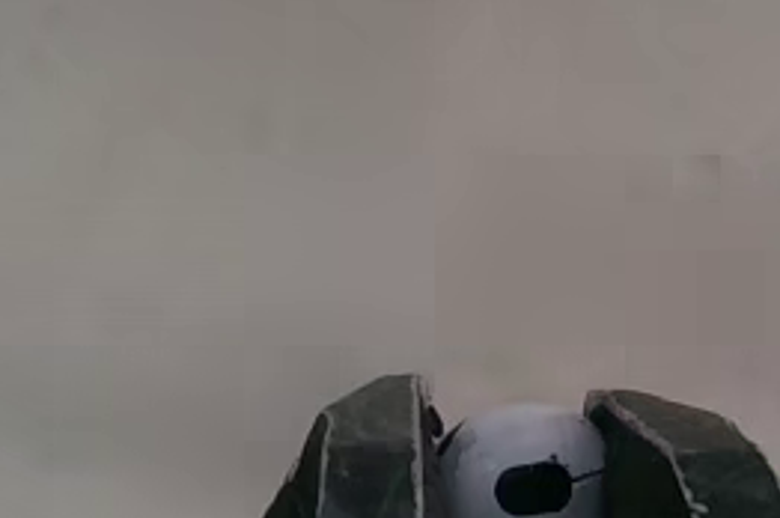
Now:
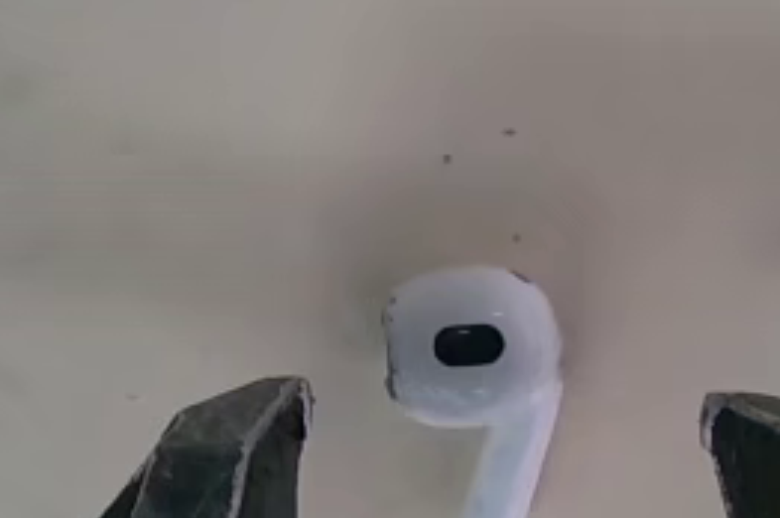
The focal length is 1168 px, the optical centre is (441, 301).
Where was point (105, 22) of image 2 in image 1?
[111, 453]
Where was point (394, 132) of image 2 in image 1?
out of view
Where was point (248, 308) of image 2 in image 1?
out of view
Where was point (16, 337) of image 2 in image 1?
out of view
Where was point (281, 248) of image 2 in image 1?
out of view
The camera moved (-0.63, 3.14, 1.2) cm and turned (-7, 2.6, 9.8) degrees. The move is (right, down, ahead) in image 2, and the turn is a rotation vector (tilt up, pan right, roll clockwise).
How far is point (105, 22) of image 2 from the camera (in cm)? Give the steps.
Match in image 1: (111, 453)
Lens distortion: small
Corrected for the turn = (111, 453) rotated by (7, -2.6, -9.8) degrees = (76, 370)
Parallax in y = 370 - 22 = 348 px
Pixels from centre = 370 - 301 = 69 px
Depth = (focal length * move down - pixels from centre * move ahead) / parallax = (1168 * 3.14 - 69 * 1.2) / 348 = (3667.52 - 82.8) / 348 = 3584.72 / 348 = 10.3 cm
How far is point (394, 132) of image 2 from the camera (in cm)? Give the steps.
Match in image 1: out of view, so can't triangulate
Depth by eye ≈ 10.5 cm
